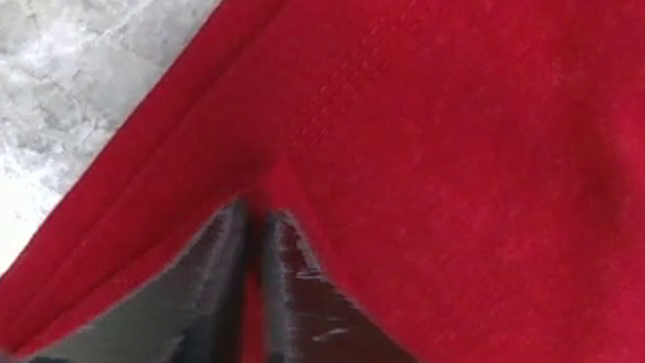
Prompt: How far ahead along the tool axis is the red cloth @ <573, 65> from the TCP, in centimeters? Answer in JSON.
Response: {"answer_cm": 4.0}

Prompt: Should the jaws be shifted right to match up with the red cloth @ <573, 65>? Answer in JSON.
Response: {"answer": true}

